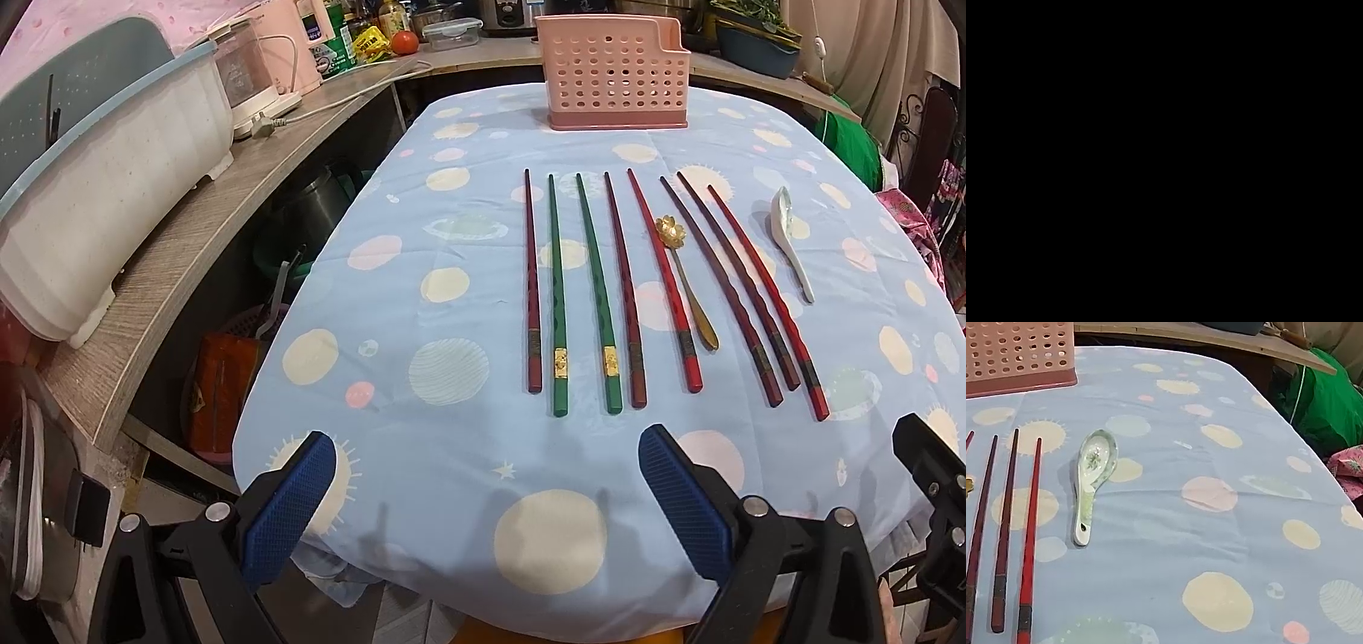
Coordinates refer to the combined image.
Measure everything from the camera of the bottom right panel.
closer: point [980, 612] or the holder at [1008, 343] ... point [980, 612]
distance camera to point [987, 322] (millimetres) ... 389
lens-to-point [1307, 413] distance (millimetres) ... 975
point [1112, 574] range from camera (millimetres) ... 227
